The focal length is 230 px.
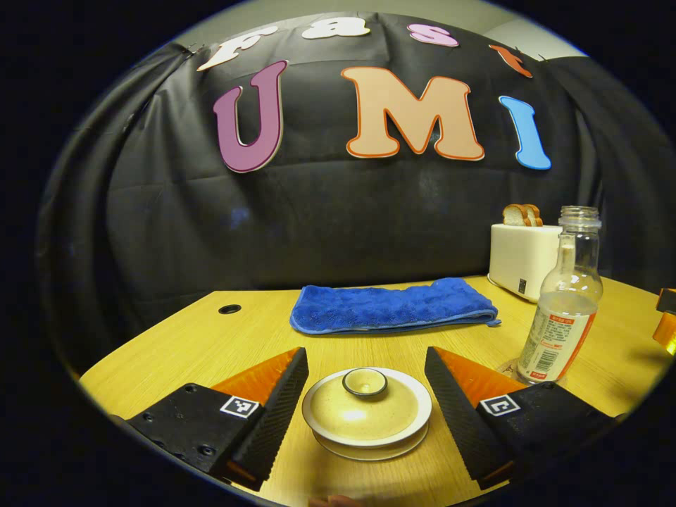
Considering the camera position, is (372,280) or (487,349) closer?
(487,349)

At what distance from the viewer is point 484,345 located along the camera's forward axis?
227 millimetres

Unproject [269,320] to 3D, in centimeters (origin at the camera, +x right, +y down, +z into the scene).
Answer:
(-13.3, 14.2, 39.5)

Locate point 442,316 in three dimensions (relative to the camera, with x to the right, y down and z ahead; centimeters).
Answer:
(14.6, 10.2, 28.3)

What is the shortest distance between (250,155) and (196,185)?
194mm

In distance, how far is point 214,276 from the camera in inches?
22.34

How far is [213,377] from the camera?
8.31 inches

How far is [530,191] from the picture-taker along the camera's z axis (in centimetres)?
42.7

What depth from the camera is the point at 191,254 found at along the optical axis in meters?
0.545

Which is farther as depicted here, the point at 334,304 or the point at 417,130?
the point at 417,130

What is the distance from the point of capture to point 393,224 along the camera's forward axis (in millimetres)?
498

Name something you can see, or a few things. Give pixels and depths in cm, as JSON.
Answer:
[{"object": "teacup lid", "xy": [366, 410], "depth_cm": 10.6}]

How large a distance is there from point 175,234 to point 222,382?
611mm

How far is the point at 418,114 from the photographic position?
413mm

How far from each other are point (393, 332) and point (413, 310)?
0.047m

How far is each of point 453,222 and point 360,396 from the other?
0.487m

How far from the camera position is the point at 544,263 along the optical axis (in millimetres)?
267

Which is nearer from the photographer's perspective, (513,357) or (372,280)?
(513,357)
